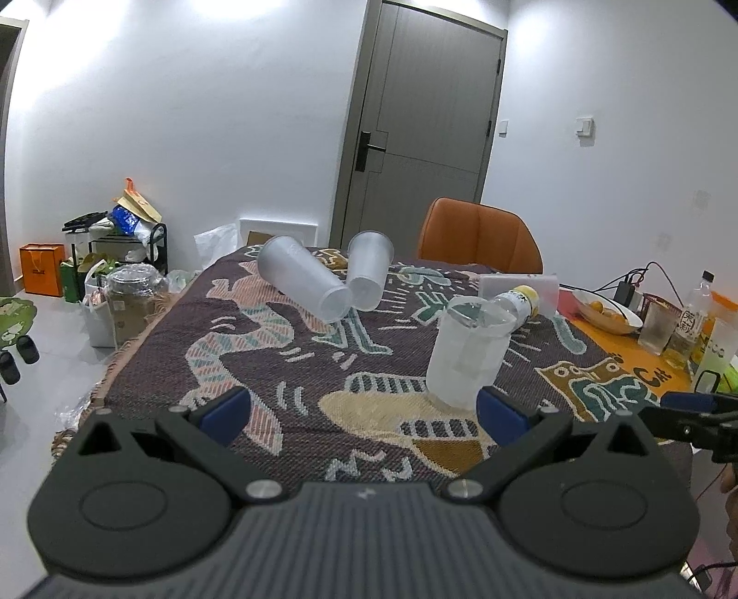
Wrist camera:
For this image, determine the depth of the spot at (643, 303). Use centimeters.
71.8
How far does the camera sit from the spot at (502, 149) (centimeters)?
177.7
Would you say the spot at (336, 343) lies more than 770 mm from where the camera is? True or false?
False
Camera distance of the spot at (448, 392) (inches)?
12.5
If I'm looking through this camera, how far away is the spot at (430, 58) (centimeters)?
163.0
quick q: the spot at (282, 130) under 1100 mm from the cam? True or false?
False
